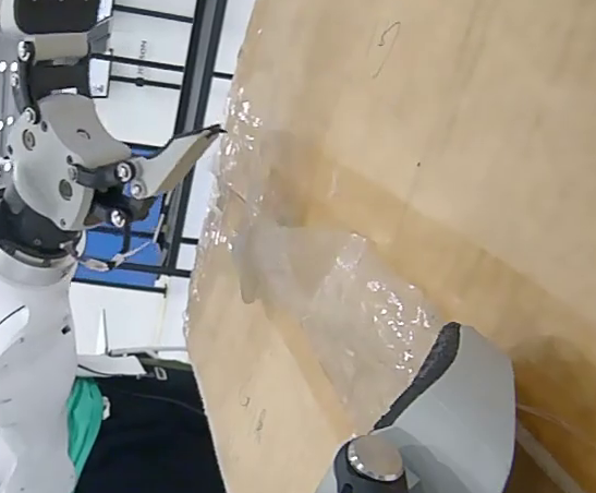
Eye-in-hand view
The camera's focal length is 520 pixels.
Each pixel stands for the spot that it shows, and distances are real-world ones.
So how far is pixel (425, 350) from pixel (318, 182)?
about 0.09 m
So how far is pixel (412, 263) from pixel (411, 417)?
about 0.07 m
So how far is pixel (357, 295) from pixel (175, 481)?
about 1.19 m
